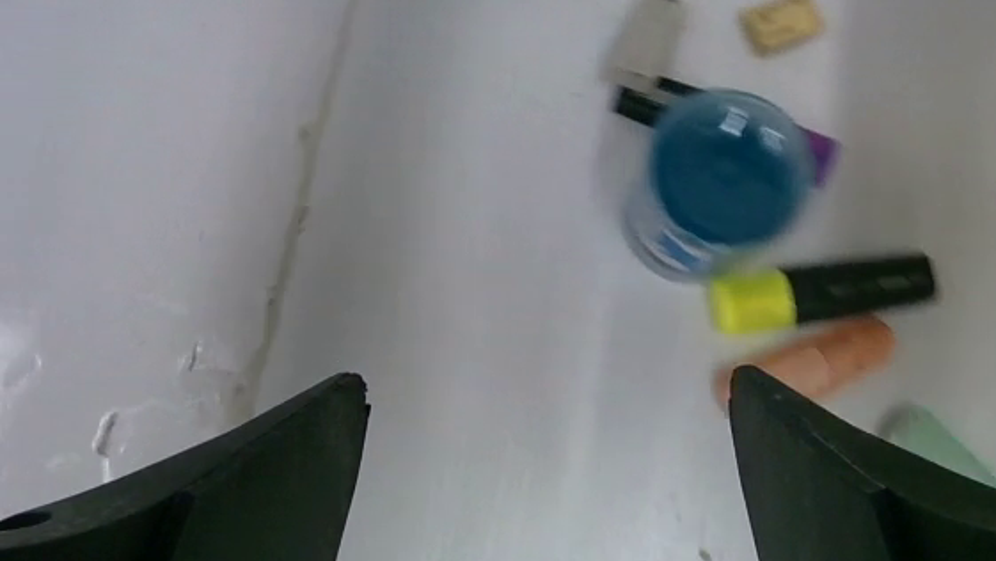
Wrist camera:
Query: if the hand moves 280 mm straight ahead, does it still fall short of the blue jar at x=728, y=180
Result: No.
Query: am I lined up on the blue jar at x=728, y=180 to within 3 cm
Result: No.
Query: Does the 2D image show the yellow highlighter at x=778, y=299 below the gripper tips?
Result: No.
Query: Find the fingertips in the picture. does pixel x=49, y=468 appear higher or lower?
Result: Lower.
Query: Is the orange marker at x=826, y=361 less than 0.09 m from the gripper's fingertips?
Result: No.
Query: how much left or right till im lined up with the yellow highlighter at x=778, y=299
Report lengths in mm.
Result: Right by 97 mm.
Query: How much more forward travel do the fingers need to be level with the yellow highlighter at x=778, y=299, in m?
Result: 0.117 m.
